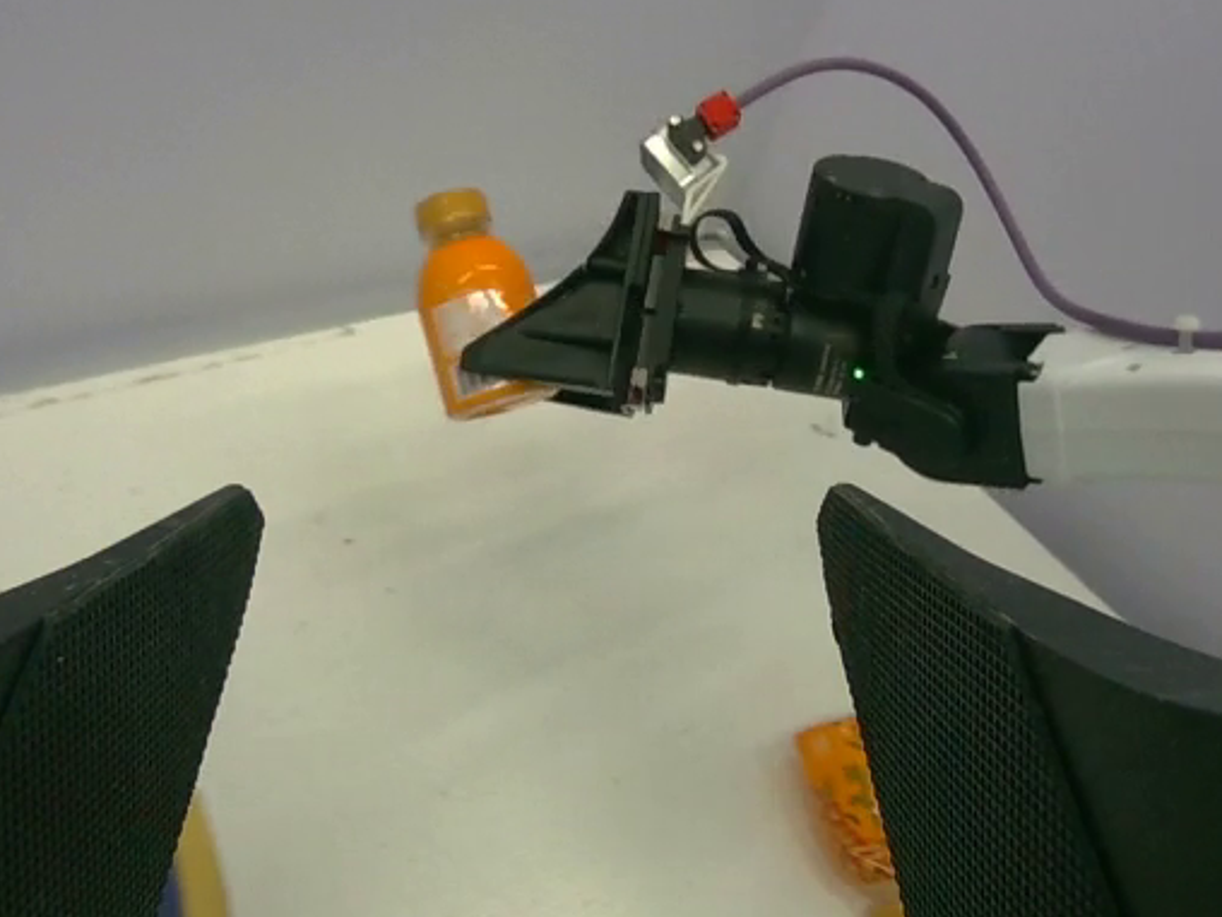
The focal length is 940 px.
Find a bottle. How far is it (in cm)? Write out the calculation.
Pixel: (475, 282)
Edges: (420, 315), (532, 287)
Size in the image = sqrt((532 - 420)^2 + (315 - 287)^2) = 115 px
Physical size ≈ 6.0 cm
Distance from the camera = focal length * physical size / size in the image = 940 * 6.0 / 115 = 49.0 cm
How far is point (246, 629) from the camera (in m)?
0.567
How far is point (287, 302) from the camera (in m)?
0.779
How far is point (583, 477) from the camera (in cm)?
72.7
